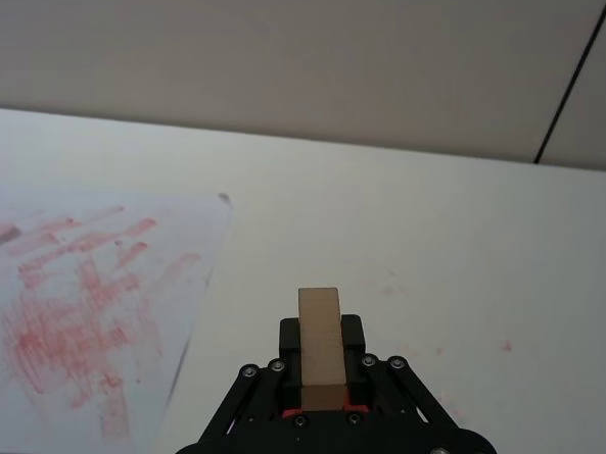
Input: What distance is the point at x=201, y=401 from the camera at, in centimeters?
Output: about 22.8 cm
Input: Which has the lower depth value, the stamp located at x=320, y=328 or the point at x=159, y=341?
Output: the stamp located at x=320, y=328
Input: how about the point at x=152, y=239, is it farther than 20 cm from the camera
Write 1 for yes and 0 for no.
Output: 1
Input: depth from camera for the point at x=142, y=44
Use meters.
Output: about 0.383 m
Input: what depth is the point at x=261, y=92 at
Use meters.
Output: about 0.405 m
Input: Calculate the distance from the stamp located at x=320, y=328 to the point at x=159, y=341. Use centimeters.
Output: about 13.9 cm
